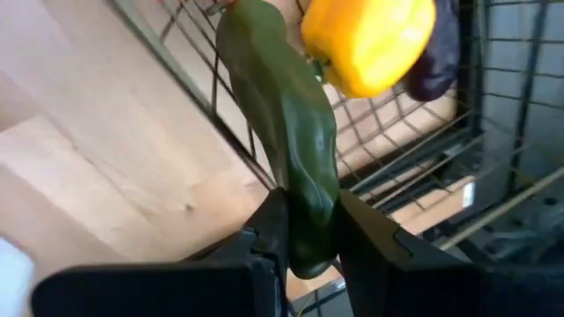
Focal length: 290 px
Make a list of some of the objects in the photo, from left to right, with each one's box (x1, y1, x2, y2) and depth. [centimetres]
1. yellow bell pepper: [301, 0, 436, 98], 17.3 cm
2. purple eggplant: [402, 0, 460, 101], 23.1 cm

